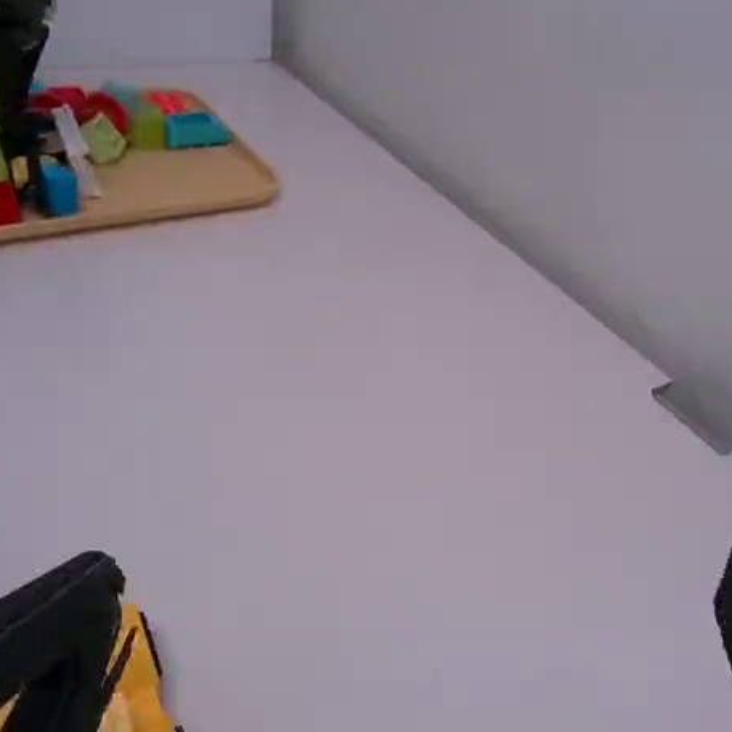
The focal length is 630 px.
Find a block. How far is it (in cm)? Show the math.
Position in the image: (198, 129)
Edges: (168, 130), (227, 127)
Apparent size = √((227 − 168)² + (130 − 127)²) = 59 px
Physical size ≈ 5.6 cm
Distance = focal length × physical size ÷ apparent size = 630 × 5.6 ÷ 59 = 59.8 cm
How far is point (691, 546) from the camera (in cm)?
34.1
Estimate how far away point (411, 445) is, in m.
0.366
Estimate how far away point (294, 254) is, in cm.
50.0
